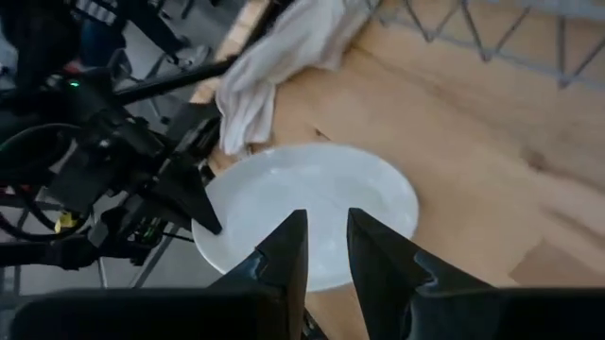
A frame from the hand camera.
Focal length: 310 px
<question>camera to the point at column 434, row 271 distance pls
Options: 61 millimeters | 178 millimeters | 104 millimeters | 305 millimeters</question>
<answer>61 millimeters</answer>
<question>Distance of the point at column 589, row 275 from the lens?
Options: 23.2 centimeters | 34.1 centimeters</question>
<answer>23.2 centimeters</answer>
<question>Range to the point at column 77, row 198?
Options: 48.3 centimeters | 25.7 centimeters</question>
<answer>25.7 centimeters</answer>
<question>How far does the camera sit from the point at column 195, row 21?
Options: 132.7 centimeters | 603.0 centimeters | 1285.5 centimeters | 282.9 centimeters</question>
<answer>282.9 centimeters</answer>
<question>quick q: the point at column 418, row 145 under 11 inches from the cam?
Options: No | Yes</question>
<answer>No</answer>
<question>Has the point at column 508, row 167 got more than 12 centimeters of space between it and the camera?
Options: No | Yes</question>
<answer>Yes</answer>
